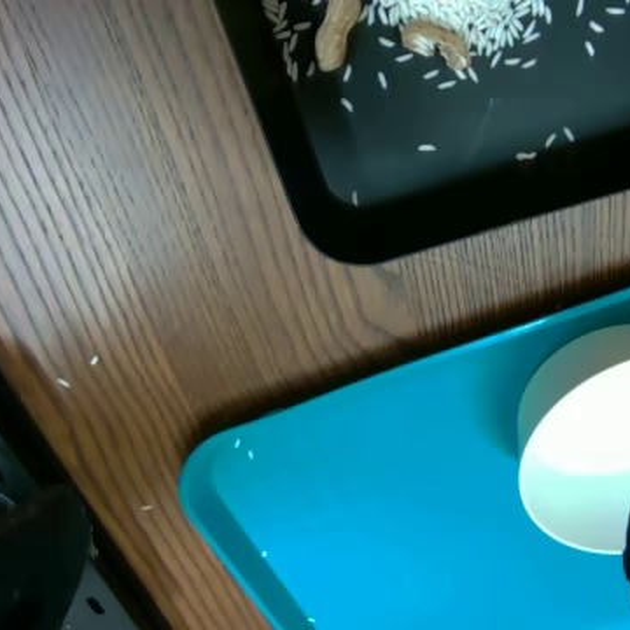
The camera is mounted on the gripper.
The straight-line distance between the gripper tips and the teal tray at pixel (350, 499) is 9.6 inches.
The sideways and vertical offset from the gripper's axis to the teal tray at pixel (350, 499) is 0.2 inches to the left and 6.6 inches down.
